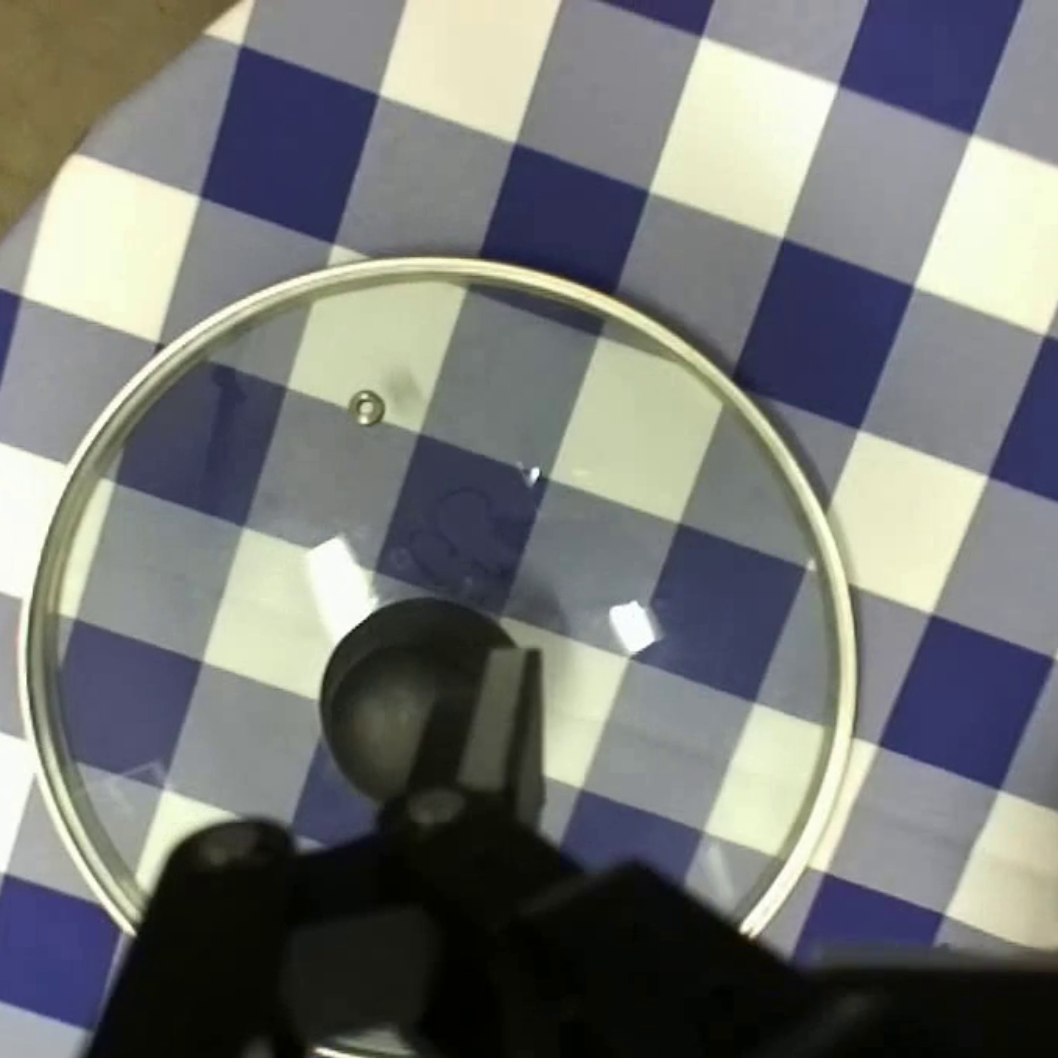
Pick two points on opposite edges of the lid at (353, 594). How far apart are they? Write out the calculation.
True span ≈ 24.2 cm
Opposite edges: (33, 593), (848, 597)
Span in the image = sqrt((848 - 33)^2 + (597 - 593)^2) = 815 px
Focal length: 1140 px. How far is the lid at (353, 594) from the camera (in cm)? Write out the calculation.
Distance from the camera = focal length * true span / span in the image = 1140 * 24.2 / 815 = 33.9 cm
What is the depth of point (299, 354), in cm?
33.0
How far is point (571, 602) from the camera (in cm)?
34.0
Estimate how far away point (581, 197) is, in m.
0.32
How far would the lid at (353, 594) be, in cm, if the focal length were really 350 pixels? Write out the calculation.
Distance from the camera = focal length * true span / span in the image = 350 * 24.2 / 815 = 10.4 cm
